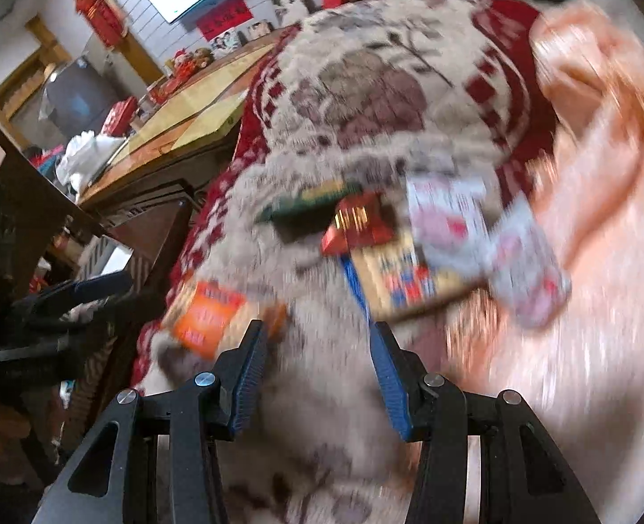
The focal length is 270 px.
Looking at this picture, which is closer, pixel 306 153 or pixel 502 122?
pixel 502 122

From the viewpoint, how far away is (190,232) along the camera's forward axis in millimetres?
336

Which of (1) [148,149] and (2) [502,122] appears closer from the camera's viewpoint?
(2) [502,122]

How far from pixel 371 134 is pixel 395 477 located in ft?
1.077

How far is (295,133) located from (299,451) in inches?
13.97

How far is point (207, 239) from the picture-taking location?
0.291 meters

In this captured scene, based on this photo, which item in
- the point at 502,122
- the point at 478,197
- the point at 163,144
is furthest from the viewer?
the point at 163,144

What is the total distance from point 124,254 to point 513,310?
501 mm

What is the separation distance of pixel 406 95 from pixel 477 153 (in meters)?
0.101

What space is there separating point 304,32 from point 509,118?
346 millimetres

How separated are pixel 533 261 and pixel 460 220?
0.185 feet

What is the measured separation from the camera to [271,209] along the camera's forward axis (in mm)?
232

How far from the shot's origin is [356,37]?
0.275m

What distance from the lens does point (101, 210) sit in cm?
104.9

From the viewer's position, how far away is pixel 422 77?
0.775 feet

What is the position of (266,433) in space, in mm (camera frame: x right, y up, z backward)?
(-36, -111, -150)

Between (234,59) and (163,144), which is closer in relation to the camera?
(163,144)

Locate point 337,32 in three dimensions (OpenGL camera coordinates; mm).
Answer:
(24, 335, -296)

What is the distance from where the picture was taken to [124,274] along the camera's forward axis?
0.188 metres

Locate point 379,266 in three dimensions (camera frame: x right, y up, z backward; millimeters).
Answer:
(39, -3, -182)

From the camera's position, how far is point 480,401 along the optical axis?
0.227ft

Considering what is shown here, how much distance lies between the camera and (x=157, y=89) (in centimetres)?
117.6

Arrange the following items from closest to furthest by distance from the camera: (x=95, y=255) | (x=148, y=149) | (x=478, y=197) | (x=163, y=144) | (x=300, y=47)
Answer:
1. (x=478, y=197)
2. (x=300, y=47)
3. (x=95, y=255)
4. (x=163, y=144)
5. (x=148, y=149)
